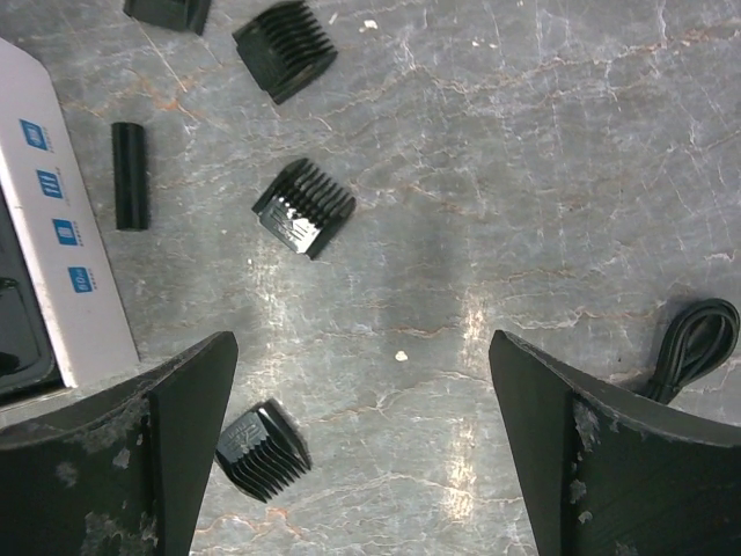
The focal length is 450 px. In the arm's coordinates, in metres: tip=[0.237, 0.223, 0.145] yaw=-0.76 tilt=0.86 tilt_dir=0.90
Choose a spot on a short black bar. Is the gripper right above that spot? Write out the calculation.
Short black bar: pixel (130, 174)
Where the gripper would land: (388, 309)
Error right in the picture ≈ -0.158 m
Error up in the picture ≈ 0.086 m
Picture right, in the arm's axes = (cos(yaw), sin(yaw)) = (cos(-0.76), sin(-0.76)) = (0.725, -0.689)
Picture up, in the arm's axes = (-sin(yaw), cos(yaw)) = (0.689, 0.725)
Move = error right × picture right + error up × picture up = -0.158 × (0.725, -0.689) + 0.086 × (0.689, 0.725) = (-0.055, 0.171) m
Goal = tip + move = (0.237, 0.223) + (-0.055, 0.171) = (0.182, 0.394) m
Distance to move = √((-0.055)² + 0.171²) = 0.180 m
Lined up (within 0.02 m)? 0.180 ≥ 0.02, so no
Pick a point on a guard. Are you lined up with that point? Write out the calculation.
Guard: pixel (303, 206)
Where the gripper would land: (388, 309)
Error right in the picture ≈ -0.049 m
Error up in the picture ≈ 0.063 m
Picture right, in the arm's axes = (cos(yaw), sin(yaw)) = (cos(-0.76), sin(-0.76)) = (0.725, -0.689)
Picture up, in the arm's axes = (-sin(yaw), cos(yaw)) = (0.689, 0.725)
Move = error right × picture right + error up × picture up = -0.049 × (0.725, -0.689) + 0.063 × (0.689, 0.725) = (0.008, 0.079) m
Goal = tip + move = (0.237, 0.223) + (0.008, 0.079) = (0.245, 0.302) m
Distance to move = √(0.008² + 0.079²) = 0.079 m
Lined up (within 0.02 m)? 0.079 ≥ 0.02, so no
